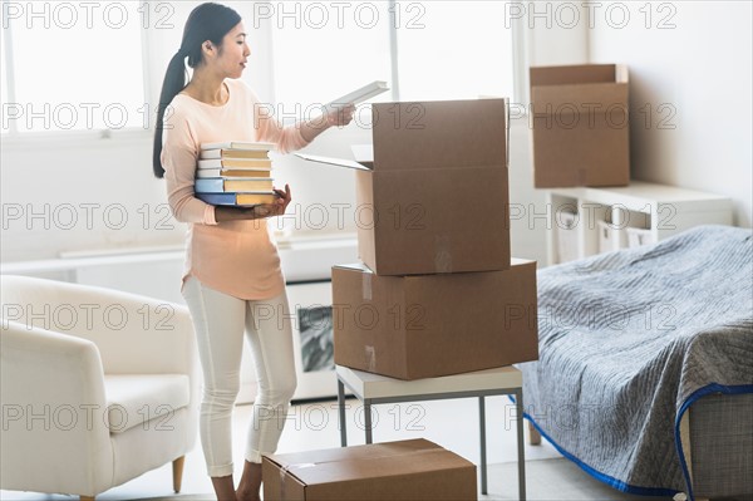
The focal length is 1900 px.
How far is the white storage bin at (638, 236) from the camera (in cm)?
749.2
